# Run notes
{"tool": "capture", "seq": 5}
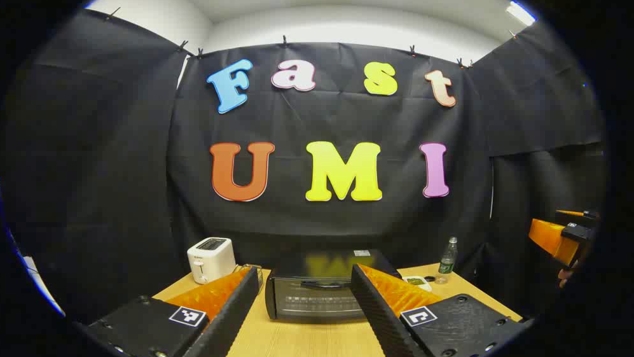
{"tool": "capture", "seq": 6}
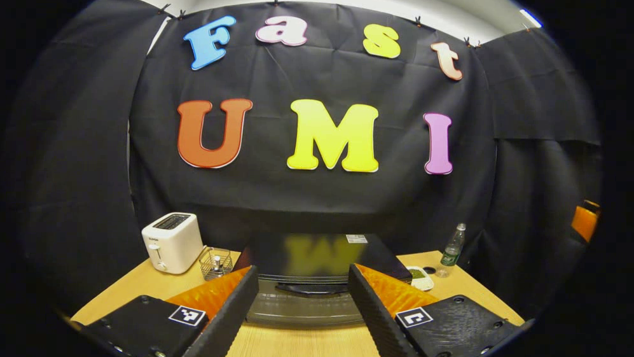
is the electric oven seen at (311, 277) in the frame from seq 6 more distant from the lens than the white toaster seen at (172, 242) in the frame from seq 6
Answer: no
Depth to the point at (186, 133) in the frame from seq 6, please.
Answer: about 25.7in
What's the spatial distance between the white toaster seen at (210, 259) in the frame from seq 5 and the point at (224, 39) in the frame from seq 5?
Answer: about 59.0in
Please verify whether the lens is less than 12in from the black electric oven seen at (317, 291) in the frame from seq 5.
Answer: no
